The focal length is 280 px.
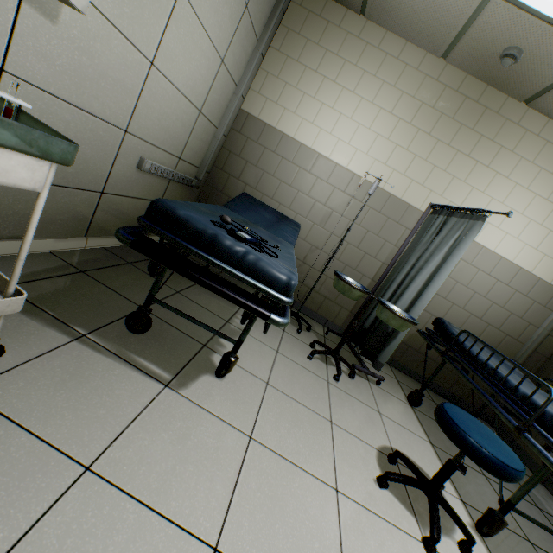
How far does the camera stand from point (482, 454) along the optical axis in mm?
1283

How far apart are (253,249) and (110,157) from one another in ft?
4.95

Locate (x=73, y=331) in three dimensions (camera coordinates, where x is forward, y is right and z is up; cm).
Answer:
(142, -104, -28)

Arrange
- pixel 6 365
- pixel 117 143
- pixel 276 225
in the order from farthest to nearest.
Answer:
1. pixel 276 225
2. pixel 117 143
3. pixel 6 365

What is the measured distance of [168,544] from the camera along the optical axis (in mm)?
856

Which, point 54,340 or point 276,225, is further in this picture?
point 276,225

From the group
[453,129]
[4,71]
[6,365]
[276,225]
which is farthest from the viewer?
[453,129]

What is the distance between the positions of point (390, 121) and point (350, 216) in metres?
1.15

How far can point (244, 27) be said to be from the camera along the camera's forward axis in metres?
2.63

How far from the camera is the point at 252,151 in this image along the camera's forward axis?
3471mm

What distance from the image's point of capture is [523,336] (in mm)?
3395

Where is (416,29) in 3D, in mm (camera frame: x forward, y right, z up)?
(2844, 1444, 2537)

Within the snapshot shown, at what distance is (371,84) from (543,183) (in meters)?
2.22

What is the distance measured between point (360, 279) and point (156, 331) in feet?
8.48

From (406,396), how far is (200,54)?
380 cm

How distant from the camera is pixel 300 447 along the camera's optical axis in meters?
1.51

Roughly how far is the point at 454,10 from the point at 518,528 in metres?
4.12

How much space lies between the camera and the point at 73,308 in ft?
5.14

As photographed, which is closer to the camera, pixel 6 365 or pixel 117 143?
pixel 6 365

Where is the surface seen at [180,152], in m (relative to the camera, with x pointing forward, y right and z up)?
(2.76, -0.96, 1.24)

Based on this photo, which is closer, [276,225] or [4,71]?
[4,71]

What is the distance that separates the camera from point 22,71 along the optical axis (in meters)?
1.29

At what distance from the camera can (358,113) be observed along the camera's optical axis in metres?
3.23
